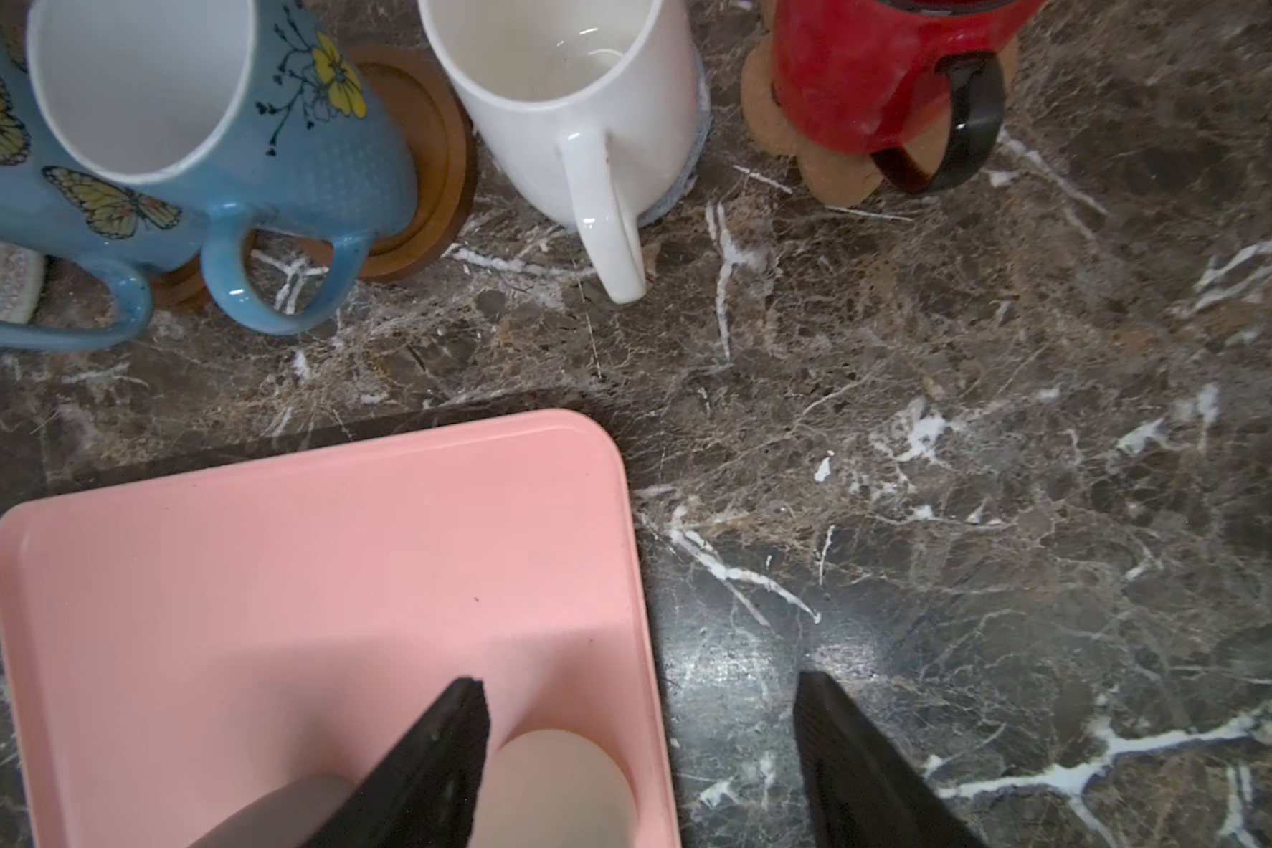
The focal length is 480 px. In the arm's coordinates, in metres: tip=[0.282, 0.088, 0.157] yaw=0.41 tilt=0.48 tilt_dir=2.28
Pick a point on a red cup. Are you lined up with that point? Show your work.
Red cup: pixel (874, 64)
Spot straight below the gripper: (684, 532)
Error right in the picture ≈ 0.067 m
Error up in the picture ≈ 0.159 m
Picture right, in the arm's axes = (cos(yaw), sin(yaw)) = (cos(0.41), sin(0.41)) = (0.917, 0.399)
Picture up, in the arm's axes = (-sin(yaw), cos(yaw)) = (-0.399, 0.917)
Move = error right × picture right + error up × picture up = 0.067 × (0.917, 0.399) + 0.159 × (-0.399, 0.917) = (-0.002, 0.173) m
New position = tip + move = (0.282, 0.088) + (-0.002, 0.173) = (0.280, 0.261) m
Length of the move = √((-0.002)² + 0.173²) = 0.173 m
Lined up (within 0.02 m)? 0.173 ≥ 0.02, so no
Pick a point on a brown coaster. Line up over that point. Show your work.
Brown coaster: pixel (410, 84)
Spot straight below the gripper: (684, 532)
Error right in the picture ≈ -0.136 m
Error up in the picture ≈ 0.211 m
Picture right, in the arm's axes = (cos(yaw), sin(yaw)) = (cos(0.41), sin(0.41)) = (0.917, 0.399)
Picture up, in the arm's axes = (-sin(yaw), cos(yaw)) = (-0.399, 0.917)
Move = error right × picture right + error up × picture up = -0.136 × (0.917, 0.399) + 0.211 × (-0.399, 0.917) = (-0.209, 0.139) m
New position = tip + move = (0.282, 0.088) + (-0.209, 0.139) = (0.073, 0.227) m
Length of the move = √((-0.209)² + 0.139²) = 0.251 m
Lined up before the move (within 0.02 m)? 0.251 ≥ 0.02, so no
